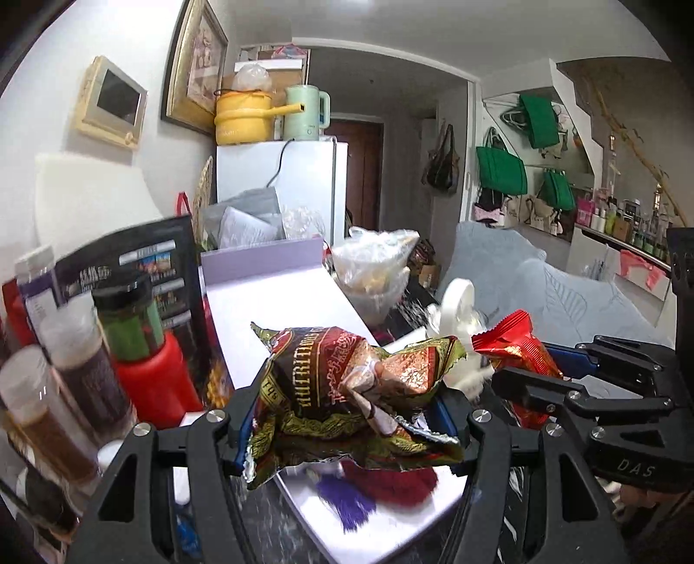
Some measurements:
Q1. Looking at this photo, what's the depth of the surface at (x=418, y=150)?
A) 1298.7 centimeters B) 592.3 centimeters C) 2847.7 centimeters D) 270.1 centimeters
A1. D

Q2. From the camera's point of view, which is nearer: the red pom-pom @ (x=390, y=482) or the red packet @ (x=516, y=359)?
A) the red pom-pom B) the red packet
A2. B

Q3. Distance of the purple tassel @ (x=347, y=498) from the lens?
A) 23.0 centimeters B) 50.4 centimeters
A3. A

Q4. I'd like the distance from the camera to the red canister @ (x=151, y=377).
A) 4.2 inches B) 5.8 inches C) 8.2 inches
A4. C

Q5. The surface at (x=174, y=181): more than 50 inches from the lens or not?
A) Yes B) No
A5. B

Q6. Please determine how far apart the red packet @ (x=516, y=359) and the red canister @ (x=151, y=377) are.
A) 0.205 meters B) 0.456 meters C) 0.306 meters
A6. C

